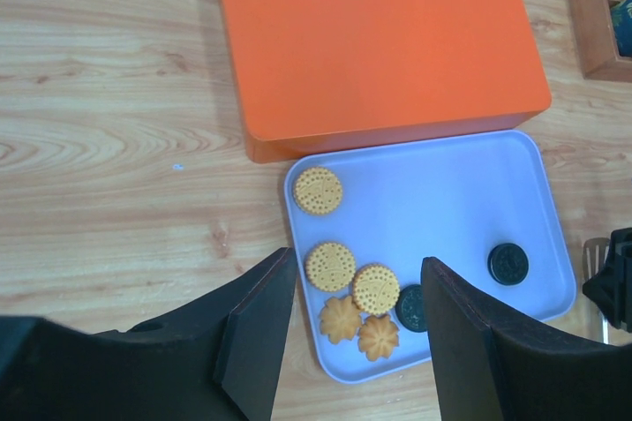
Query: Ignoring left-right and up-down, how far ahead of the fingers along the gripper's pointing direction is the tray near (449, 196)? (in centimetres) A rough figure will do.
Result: 21 cm more.
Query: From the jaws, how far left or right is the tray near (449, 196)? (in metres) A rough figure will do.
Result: It's 0.10 m right.
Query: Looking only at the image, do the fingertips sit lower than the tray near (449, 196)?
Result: Yes.
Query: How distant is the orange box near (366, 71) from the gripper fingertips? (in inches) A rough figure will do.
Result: 10 in from the fingertips.
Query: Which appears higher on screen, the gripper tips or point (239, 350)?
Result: The gripper tips are higher in the picture.
